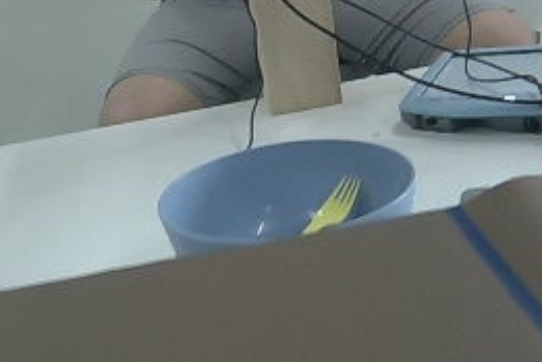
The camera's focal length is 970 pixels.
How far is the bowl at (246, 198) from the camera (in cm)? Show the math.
Actual size ~ 19.5 cm
Edge pixels: (161, 214), (411, 165)
Size in pixels = sqrt((411 - 161)**2 + (214 - 165)**2) = 255 px
Distance from the camera = focal length * actual size / size in pixels = 970 * 19.5 / 255 = 74.2 cm
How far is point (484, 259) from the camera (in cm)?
55.7
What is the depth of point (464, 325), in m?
0.495
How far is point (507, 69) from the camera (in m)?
1.118
